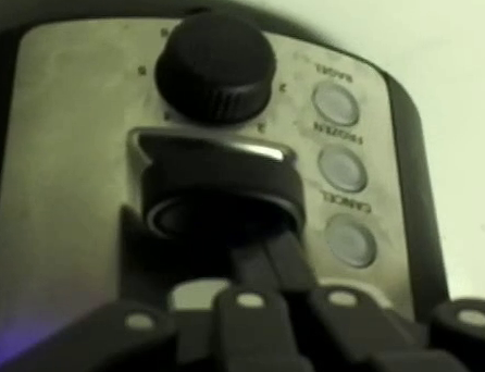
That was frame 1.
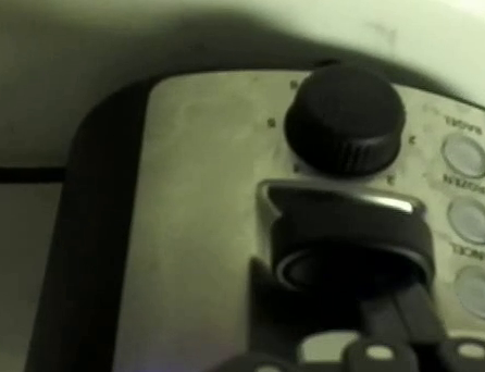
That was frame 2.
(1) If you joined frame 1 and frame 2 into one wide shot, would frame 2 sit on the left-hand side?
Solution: yes
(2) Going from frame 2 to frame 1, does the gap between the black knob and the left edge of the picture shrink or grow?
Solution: shrink
